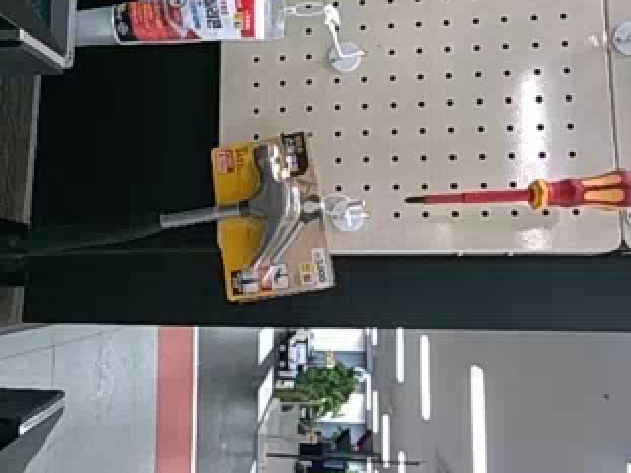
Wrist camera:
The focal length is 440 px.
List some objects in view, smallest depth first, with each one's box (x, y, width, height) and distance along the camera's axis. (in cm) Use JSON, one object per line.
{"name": "white metal pegboard hook", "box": [323, 193, 46, 40], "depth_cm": 44.2}
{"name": "green potted plant", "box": [278, 361, 79, 57], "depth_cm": 551.0}

